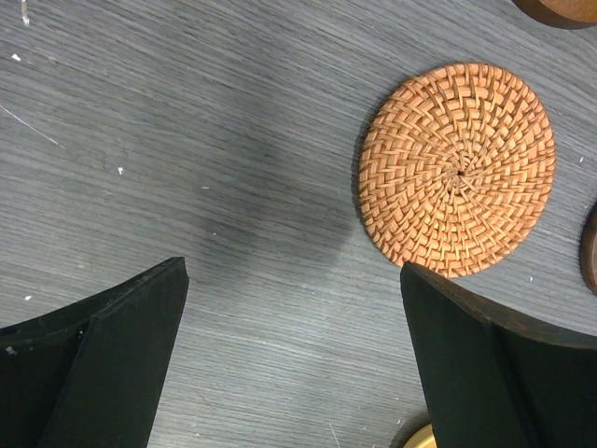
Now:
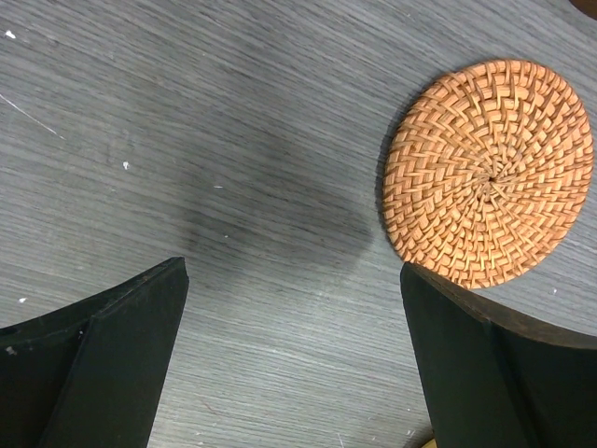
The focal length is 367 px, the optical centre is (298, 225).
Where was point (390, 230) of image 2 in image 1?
[367, 223]
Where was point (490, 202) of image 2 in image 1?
[460, 194]
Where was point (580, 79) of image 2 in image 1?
[537, 79]
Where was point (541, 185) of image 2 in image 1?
[507, 177]
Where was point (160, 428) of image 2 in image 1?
[158, 420]
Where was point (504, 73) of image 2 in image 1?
[463, 75]
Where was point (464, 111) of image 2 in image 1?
[429, 111]
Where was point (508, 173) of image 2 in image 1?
[475, 166]
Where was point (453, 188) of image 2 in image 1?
[424, 182]
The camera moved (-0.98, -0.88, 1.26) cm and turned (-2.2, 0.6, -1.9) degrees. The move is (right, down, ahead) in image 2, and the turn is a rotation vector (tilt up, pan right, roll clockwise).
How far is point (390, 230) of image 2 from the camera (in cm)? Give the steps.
Match in image 1: (367, 223)
Lens distortion: small
With the camera's turn undone = (367, 223) rotated by (2.2, -0.6, 1.9) degrees = (363, 211)
Parallax in x = 363 - 390 = -27 px
Pixels from centre = 363 - 298 = 65 px
Depth = (focal length * move right - pixels from centre * move ahead) / parallax = (367 * (-0.98) - 65 * 1.26) / (-27) = (-359.66 - 81.9) / (-27) = -441.56 / (-27) = 16.4 cm
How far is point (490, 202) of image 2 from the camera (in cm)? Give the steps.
Match in image 1: (460, 194)
Lens distortion: small
With the camera's turn undone = (460, 194) rotated by (2.2, -0.6, 1.9) degrees = (457, 185)
Parallax in x = 457 - 490 = -33 px
Pixels from centre = 457 - 298 = 159 px
Depth = (focal length * move right - pixels from centre * move ahead) / parallax = (367 * (-0.98) - 159 * 1.26) / (-33) = (-359.66 - 200.34) / (-33) = -560 / (-33) = 17.0 cm
